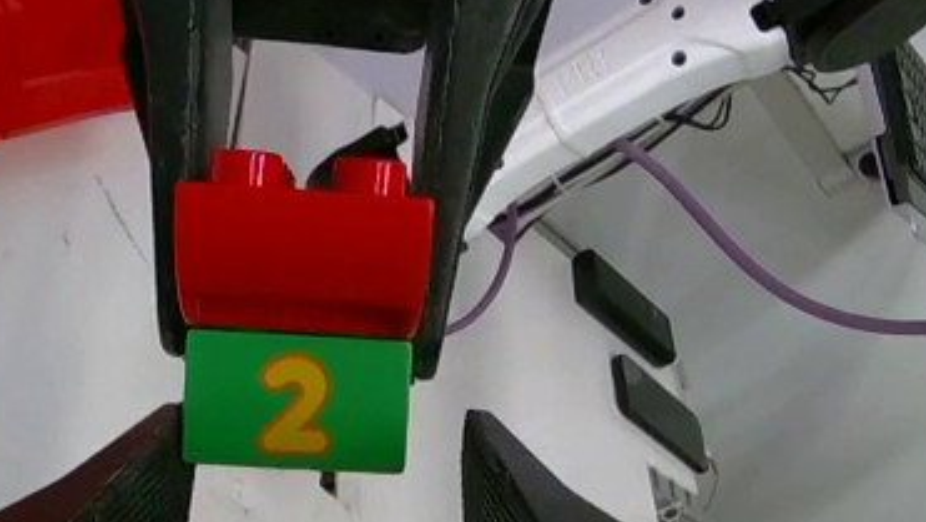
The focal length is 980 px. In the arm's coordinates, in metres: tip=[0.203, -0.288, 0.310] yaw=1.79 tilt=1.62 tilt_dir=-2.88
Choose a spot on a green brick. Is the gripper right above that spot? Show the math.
Green brick: pixel (255, 383)
Where the gripper would land: (322, 424)
Error right in the picture ≈ -0.016 m
Error up in the picture ≈ -0.005 m (measured in the arm's xy plane; from this camera angle, the point appears above the landing spot)
Picture right, in the arm's axes = (cos(yaw), sin(yaw)) = (cos(1.79), sin(1.79)) = (-0.217, 0.976)
Picture up, in the arm's axes = (-sin(yaw), cos(yaw)) = (-0.976, -0.217)
Move = error right × picture right + error up × picture up = -0.016 × (-0.217, 0.976) + (-0.005) × (-0.976, -0.217) = (0.008, -0.015) m
Target = tip + move = (0.203, -0.288) + (0.008, -0.015) = (0.211, -0.303) m
Length of the move = √(0.008² + (-0.015)²) = 0.017 m
Lined up (within 0.02 m)? 0.017 < 0.02, so yes
